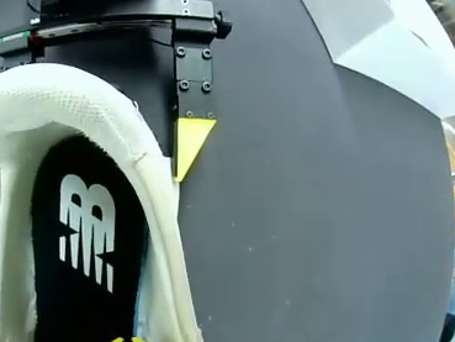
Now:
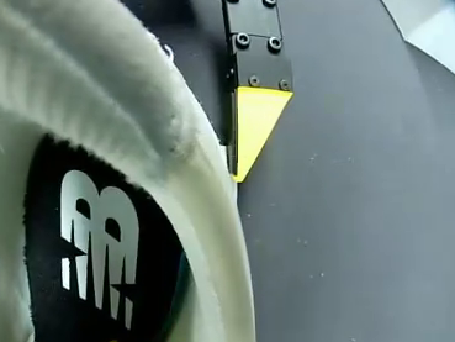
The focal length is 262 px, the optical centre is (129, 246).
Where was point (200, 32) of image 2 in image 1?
[158, 73]
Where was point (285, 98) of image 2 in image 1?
[211, 124]
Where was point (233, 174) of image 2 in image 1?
[174, 176]
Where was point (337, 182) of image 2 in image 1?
[258, 180]
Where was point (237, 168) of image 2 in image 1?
[177, 172]
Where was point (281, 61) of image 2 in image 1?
[210, 98]
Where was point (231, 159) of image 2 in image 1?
[173, 166]
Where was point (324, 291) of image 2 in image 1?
[254, 262]
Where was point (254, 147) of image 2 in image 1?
[189, 158]
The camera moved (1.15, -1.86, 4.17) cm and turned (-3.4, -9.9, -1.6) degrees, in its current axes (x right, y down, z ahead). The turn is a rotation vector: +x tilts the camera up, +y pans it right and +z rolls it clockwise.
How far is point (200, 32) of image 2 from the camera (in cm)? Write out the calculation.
Match in image 1: (158, 73)
Lens distortion: too large to triangulate
Depth: about 9.9 cm
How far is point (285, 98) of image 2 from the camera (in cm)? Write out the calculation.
Match in image 1: (211, 124)
Lens distortion: too large to triangulate
Depth: about 6.7 cm
